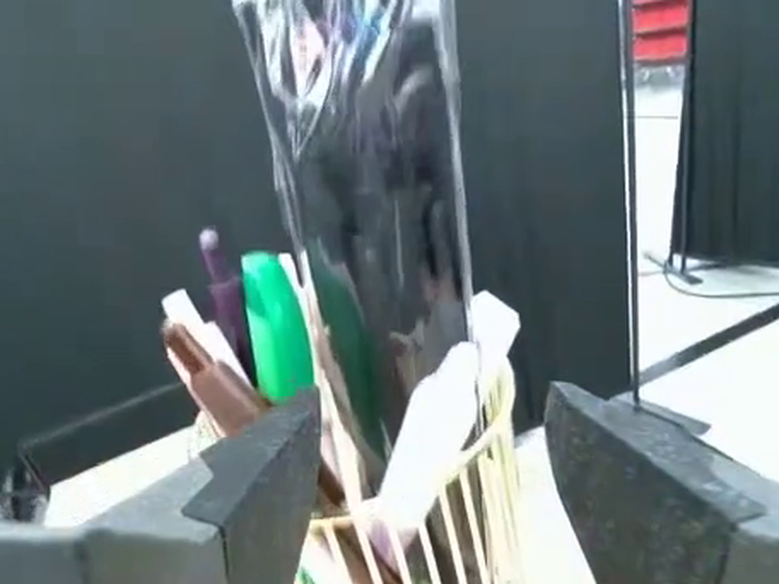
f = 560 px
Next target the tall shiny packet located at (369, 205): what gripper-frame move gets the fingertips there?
left by 0.5in, up by 1.4in and forward by 0.7in
